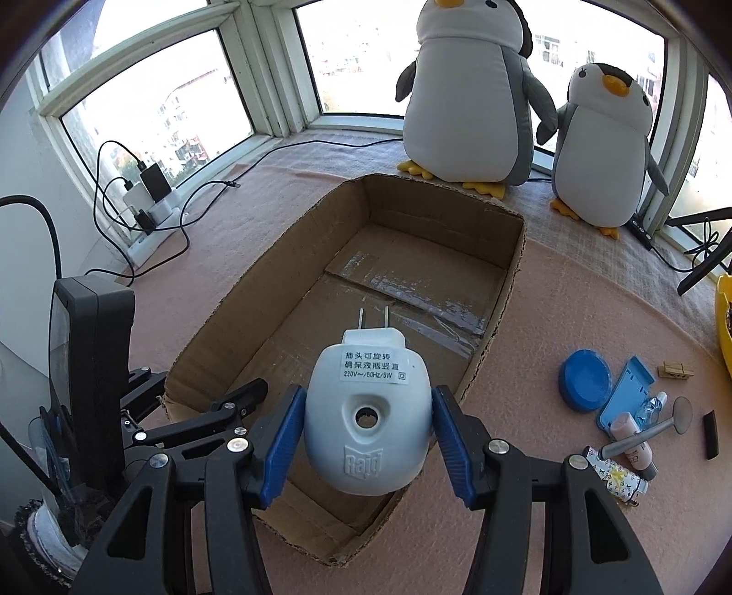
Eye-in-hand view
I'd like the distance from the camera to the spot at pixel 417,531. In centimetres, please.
approximately 14.2 centimetres
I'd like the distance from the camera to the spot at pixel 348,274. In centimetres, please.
approximately 25.3 centimetres
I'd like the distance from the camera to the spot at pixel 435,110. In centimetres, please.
approximately 25.9 centimetres
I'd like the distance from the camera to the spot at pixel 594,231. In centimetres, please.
approximately 25.5 centimetres
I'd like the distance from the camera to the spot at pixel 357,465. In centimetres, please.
approximately 9.0 centimetres
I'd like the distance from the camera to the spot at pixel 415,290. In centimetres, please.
approximately 23.5 centimetres
